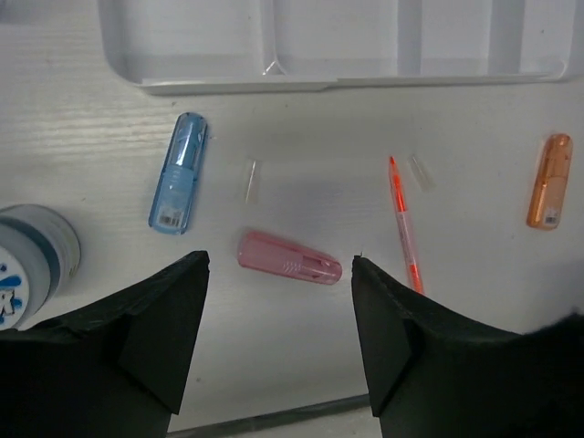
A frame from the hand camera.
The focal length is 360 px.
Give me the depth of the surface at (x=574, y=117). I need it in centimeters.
31.4cm.
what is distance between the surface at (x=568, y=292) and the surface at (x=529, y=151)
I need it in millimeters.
157mm.
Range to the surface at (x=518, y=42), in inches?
11.2in.
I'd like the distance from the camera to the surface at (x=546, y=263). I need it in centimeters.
34.3cm.
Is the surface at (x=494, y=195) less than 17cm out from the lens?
No.
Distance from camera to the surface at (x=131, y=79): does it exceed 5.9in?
Yes.
